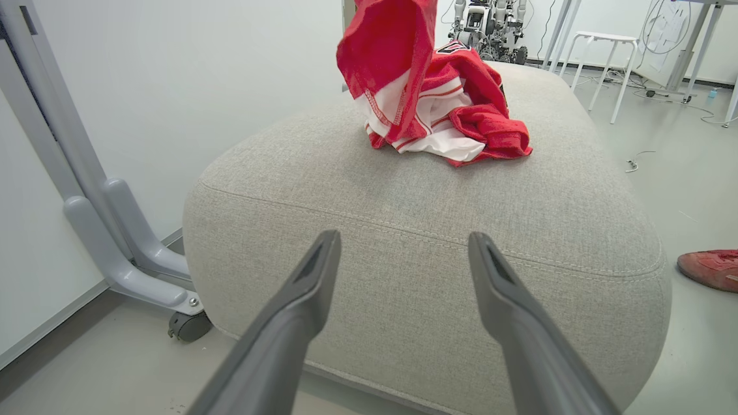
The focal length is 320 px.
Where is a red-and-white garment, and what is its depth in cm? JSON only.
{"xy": [388, 59], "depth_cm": 30.8}
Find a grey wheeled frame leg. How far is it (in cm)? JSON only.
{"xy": [121, 260], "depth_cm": 55.7}
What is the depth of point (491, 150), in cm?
35.5
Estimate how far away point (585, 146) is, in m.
0.42
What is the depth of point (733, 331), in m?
0.61
